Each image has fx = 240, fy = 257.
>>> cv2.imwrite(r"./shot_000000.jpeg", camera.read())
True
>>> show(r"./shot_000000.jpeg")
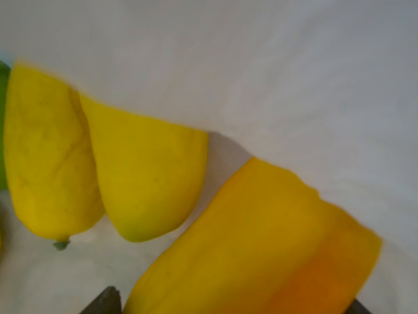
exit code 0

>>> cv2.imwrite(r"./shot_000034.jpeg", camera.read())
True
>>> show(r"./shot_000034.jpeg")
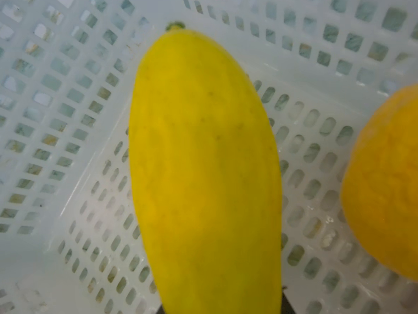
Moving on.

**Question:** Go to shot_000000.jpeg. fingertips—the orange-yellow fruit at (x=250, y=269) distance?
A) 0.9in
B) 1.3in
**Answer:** B

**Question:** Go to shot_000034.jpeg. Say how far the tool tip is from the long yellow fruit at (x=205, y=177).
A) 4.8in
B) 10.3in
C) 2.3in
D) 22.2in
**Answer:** C

